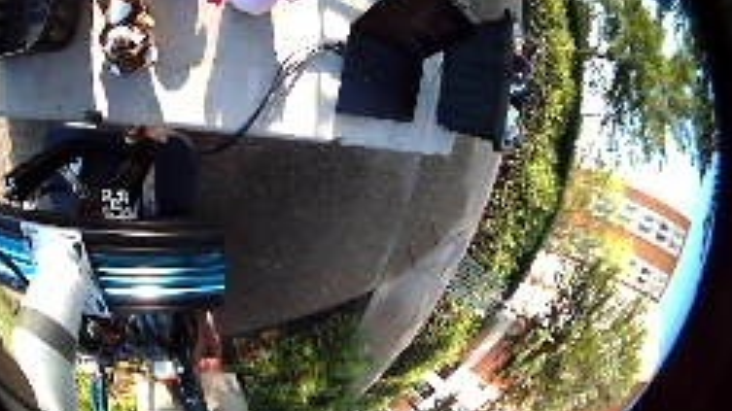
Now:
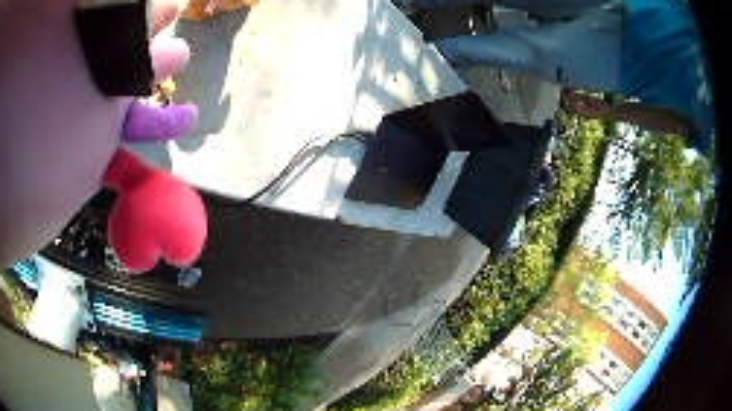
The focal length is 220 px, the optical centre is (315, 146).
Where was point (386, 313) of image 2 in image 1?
[412, 261]
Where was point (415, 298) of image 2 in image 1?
[436, 239]
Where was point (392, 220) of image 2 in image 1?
[390, 136]
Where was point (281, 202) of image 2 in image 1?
[275, 127]
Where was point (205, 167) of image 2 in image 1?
[193, 103]
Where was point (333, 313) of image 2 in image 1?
[362, 272]
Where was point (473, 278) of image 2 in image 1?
[486, 210]
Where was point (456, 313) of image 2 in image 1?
[478, 248]
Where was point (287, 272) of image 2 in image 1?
[305, 237]
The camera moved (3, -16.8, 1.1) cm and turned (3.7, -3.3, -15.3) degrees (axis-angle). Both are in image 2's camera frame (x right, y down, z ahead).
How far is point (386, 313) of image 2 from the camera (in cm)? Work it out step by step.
In image 1: (412, 261)
Lens distortion: too large to triangulate
Estimated depth ≈ 198.2 cm
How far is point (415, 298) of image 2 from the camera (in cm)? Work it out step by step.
In image 1: (436, 239)
Lens distortion: too large to triangulate
Estimated depth ≈ 214.7 cm
